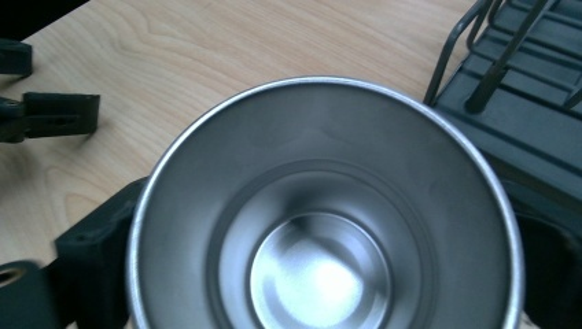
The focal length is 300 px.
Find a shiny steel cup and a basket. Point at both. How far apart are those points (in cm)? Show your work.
Shiny steel cup: pixel (316, 206), depth ≈ 12.5 cm
Basket: pixel (522, 88), depth ≈ 14.3 cm
Difference in the image plane ≈ 11.5 cm
Depth difference = 14.3 − 12.5 = 1.8 cm
Total distance = √(difference in the image plane² + depth difference²) = √(11.5² + 1.8²) = 11.6 cm
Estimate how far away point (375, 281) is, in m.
0.122
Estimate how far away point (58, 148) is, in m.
0.191
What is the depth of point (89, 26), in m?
0.256
